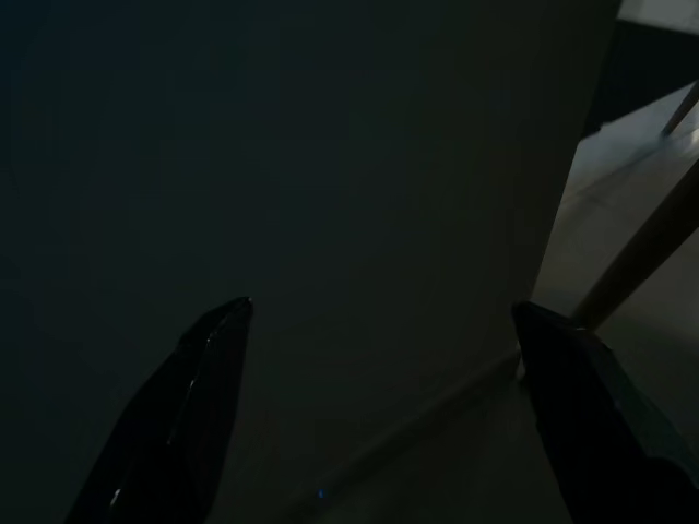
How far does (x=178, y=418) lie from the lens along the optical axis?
0.227 ft

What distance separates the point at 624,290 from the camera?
63.2 centimetres

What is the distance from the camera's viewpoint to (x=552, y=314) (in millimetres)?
98

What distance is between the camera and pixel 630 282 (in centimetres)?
61.8

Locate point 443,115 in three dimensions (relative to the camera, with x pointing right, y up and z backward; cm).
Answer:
(7.3, 12.2, -35.7)

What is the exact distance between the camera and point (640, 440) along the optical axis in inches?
2.53

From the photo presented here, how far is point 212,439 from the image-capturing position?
82mm

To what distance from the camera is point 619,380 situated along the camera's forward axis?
0.244 ft

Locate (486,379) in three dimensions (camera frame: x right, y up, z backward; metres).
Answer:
(0.232, -0.203, -0.766)

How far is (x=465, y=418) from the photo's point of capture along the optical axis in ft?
2.651

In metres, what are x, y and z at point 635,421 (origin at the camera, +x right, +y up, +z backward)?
(0.043, -0.024, -0.067)

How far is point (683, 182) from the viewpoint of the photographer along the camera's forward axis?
1.764 feet
